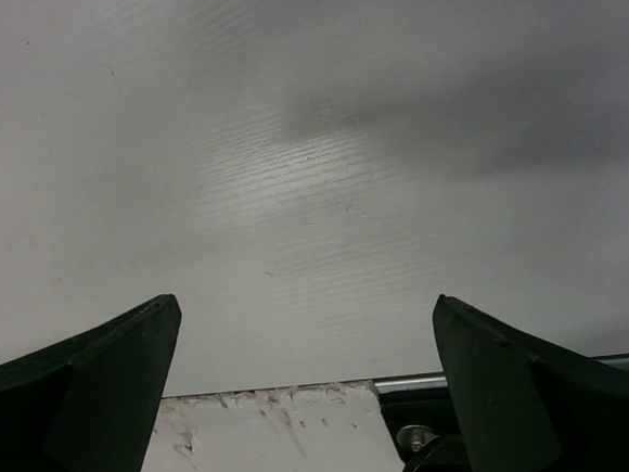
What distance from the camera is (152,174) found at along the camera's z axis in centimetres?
22.2

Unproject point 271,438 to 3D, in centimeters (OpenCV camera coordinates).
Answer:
(-3.4, 15.9, 33.1)

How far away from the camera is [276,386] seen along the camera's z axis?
296 mm

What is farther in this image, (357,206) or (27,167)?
(27,167)

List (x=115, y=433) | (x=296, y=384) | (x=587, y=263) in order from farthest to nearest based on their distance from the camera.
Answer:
(x=296, y=384) > (x=587, y=263) > (x=115, y=433)

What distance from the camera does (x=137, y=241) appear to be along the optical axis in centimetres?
24.9

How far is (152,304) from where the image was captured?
127 mm

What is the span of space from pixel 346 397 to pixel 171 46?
23.4 centimetres

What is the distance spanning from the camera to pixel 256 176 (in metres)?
0.212

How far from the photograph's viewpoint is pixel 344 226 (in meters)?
0.219

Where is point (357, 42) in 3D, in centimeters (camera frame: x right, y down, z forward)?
(1.7, -7.8, 17.3)

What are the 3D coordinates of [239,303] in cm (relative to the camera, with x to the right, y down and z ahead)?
(-4.6, 4.1, 26.0)

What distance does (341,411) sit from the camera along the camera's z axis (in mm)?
297

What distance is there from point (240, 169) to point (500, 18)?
127 mm

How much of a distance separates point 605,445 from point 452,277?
0.164 meters

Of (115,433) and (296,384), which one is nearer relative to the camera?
(115,433)

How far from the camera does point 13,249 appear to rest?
0.273 meters

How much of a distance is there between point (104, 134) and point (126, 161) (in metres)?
0.017

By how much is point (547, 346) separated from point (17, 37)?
247 mm

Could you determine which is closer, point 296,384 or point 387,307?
point 387,307

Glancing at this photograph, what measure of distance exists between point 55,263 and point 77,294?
0.027 metres

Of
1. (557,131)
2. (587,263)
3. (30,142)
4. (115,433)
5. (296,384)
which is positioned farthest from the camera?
(296,384)

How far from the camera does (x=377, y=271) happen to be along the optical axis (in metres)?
0.229
